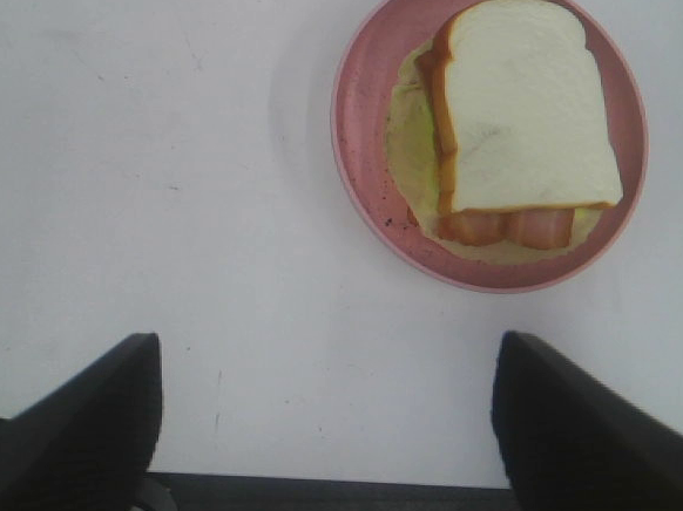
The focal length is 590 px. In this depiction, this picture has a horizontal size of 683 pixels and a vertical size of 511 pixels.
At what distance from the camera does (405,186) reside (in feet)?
1.199

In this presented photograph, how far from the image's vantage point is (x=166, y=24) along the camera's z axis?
0.367 meters

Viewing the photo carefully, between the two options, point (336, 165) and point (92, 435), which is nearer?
point (92, 435)

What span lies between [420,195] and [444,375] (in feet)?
0.376

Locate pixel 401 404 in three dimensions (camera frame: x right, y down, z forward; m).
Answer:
(0.037, 0.092, 0.369)

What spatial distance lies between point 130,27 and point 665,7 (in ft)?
1.259

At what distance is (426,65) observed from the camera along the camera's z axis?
0.362 m

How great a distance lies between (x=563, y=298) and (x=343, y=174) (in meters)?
0.173

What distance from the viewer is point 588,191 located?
0.351m

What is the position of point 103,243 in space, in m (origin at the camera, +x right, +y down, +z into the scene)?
(-0.141, -0.007, 0.348)

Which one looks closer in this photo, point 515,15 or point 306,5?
point 515,15

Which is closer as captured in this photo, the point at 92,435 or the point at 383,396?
the point at 92,435

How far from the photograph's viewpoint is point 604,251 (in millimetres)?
371

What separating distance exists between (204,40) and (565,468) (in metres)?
0.347

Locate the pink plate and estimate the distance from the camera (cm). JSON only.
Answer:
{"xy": [360, 117], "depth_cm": 37.4}

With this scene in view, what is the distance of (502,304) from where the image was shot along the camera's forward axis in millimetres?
388

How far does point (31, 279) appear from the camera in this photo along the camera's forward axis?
0.339 meters

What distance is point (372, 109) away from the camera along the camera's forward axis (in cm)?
37.5
